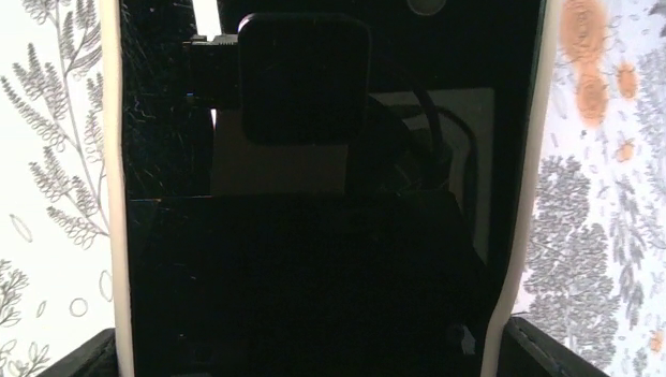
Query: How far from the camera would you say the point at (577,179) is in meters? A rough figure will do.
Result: About 0.29 m.
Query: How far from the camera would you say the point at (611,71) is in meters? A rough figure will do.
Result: About 0.30 m.
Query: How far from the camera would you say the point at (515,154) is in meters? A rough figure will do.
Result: About 0.08 m.
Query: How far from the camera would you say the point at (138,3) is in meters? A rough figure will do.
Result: About 0.07 m.
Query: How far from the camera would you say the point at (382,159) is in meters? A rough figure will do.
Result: About 0.09 m.
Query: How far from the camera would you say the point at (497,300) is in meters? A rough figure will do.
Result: About 0.09 m.
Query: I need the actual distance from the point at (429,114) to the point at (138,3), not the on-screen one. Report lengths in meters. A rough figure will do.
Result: About 0.05 m.
